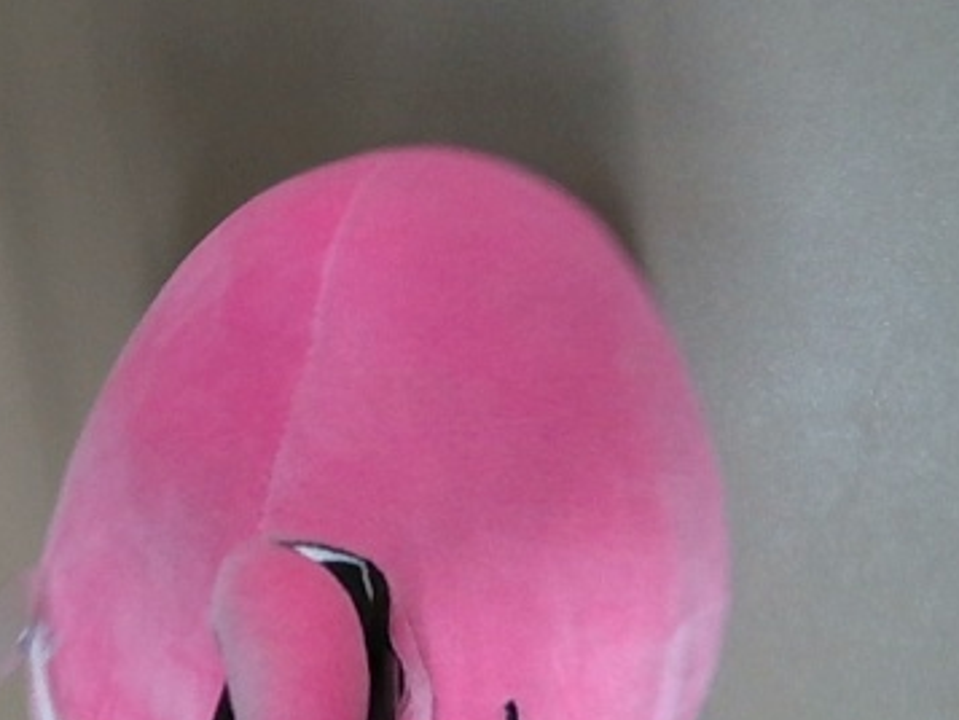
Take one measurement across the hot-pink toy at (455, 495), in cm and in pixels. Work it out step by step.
True span ≈ 18.8 cm
Edge pixels: (37, 712), (686, 376)
Span in pixels = √((686 − 37)² + (712 − 376)²) = 731 px
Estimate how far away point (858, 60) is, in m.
0.278
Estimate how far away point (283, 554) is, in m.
0.149
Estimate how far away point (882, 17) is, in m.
0.275
